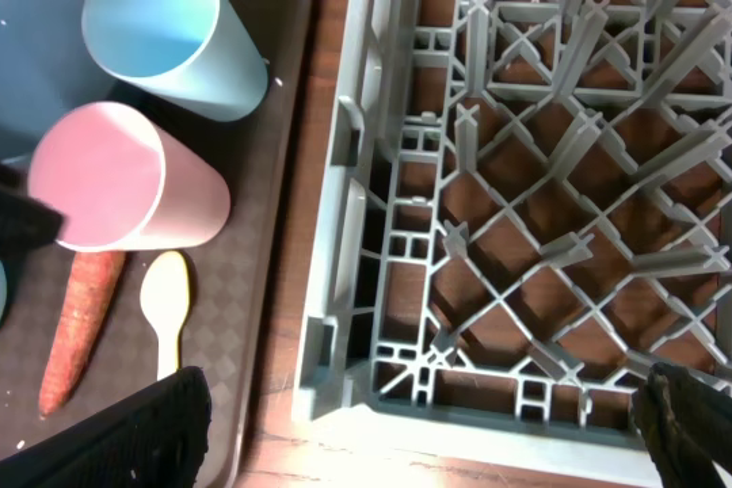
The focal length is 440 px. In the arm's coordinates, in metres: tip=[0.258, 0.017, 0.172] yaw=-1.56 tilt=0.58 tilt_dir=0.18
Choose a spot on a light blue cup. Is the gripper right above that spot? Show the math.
Light blue cup: pixel (172, 46)
Going straight down, the gripper lands at: (449, 343)
Error right in the image ≈ -0.168 m
Error up in the image ≈ 0.180 m
Image right, in the arm's axes = (cos(yaw), sin(yaw)) = (cos(-1.56), sin(-1.56)) = (0.011, -1.000)
Image up, in the arm's axes = (-sin(yaw), cos(yaw)) = (1.000, 0.011)
Move = error right * image right + error up * image up = -0.168 * (0.011, -1.000) + 0.180 * (1.000, 0.011) = (0.178, 0.170) m
Goal = tip + move = (0.258, 0.017) + (0.178, 0.170) = (0.436, 0.187) m
Distance to move = sqrt(0.178^2 + 0.170^2) = 0.246 m
Lined up (within 0.02 m)? 0.246 >= 0.02, so no
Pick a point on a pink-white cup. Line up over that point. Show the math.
Pink-white cup: pixel (137, 191)
Going straight down, the gripper lands at: (449, 343)
Error right in the image ≈ -0.179 m
Error up in the image ≈ 0.087 m
Image right, in the arm's axes = (cos(yaw), sin(yaw)) = (cos(-1.56), sin(-1.56)) = (0.011, -1.000)
Image up, in the arm's axes = (-sin(yaw), cos(yaw)) = (1.000, 0.011)
Move = error right * image right + error up * image up = -0.179 * (0.011, -1.000) + 0.087 * (1.000, 0.011) = (0.085, 0.180) m
Goal = tip + move = (0.258, 0.017) + (0.085, 0.180) = (0.343, 0.197) m
Distance to move = sqrt(0.085^2 + 0.180^2) = 0.199 m
Already lined up (within 0.02 m)? 0.199 >= 0.02, so no
